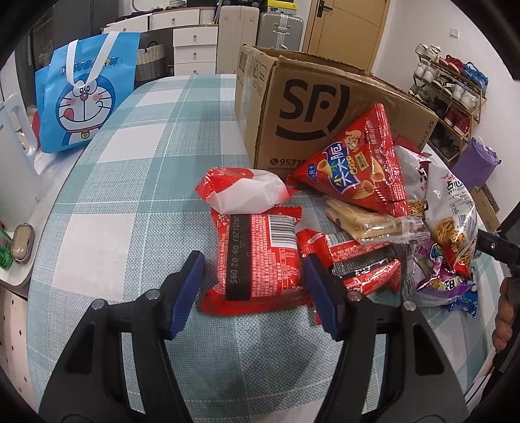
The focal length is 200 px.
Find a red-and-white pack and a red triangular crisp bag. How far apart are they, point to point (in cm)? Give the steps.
Red-and-white pack: at (244, 189), depth ≈ 14.2 cm
Red triangular crisp bag: at (354, 166), depth ≈ 15.1 cm
Offset in the image plane ≈ 9.4 cm
Depth offset = 15.1 - 14.2 = 0.9 cm
Straight-line distance = √(offset in the image plane² + depth offset²) = √(9.4² + 0.9²) = 9.4 cm
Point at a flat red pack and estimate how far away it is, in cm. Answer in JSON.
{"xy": [260, 257], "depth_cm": 12.3}
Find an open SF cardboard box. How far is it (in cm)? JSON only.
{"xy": [312, 107], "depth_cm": 14.8}
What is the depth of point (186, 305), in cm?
7.9
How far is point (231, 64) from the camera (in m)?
1.50
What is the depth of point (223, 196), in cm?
14.0
